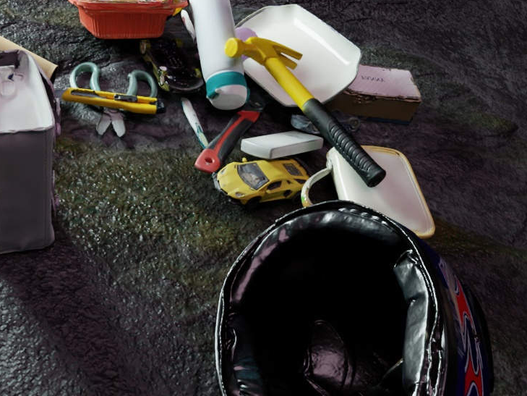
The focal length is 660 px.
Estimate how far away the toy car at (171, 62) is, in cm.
107.0
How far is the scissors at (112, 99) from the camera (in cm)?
100.5
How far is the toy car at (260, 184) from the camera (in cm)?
91.6
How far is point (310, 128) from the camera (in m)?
1.03
